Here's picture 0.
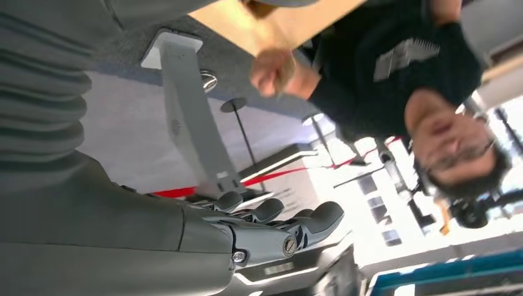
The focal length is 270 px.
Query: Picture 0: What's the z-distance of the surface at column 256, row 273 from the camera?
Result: The depth is 589 centimeters.
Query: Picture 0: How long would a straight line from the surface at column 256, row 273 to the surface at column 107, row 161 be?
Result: About 427 centimeters, straight-line.
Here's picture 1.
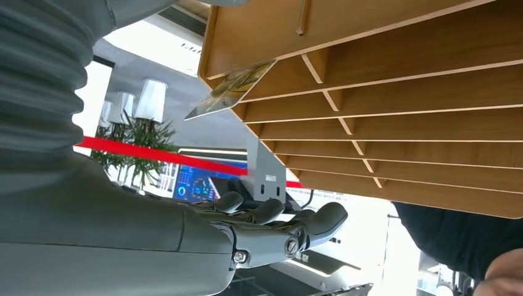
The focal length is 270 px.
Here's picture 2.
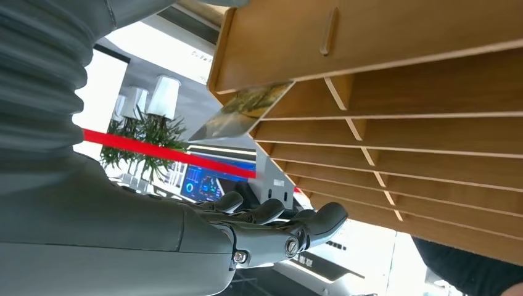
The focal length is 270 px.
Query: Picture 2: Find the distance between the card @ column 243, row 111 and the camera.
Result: About 15 centimeters.
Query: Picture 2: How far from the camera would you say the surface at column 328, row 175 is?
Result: Looks like 22 centimeters.
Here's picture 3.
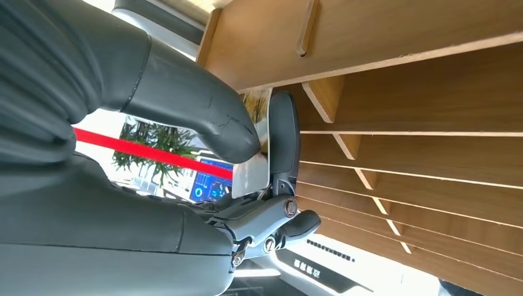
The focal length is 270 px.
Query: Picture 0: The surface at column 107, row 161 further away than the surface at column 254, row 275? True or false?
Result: false
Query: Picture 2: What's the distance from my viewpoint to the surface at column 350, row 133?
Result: Depth: 16 centimeters.
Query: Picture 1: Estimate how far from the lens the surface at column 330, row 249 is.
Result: Approximately 567 centimeters.
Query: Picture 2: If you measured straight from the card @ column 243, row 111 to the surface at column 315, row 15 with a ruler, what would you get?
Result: Estimated: 6 centimeters.
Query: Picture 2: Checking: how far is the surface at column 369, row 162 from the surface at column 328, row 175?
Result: I get 5 centimeters.
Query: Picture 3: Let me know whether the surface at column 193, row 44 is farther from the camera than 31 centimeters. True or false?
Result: false
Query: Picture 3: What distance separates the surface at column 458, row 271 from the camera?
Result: 18 centimeters or so.
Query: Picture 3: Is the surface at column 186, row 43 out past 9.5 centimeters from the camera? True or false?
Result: true
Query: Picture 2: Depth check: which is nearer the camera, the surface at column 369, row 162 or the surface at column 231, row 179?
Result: Looks like the surface at column 369, row 162.
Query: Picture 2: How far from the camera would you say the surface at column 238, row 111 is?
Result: I'd estimate 15 centimeters.
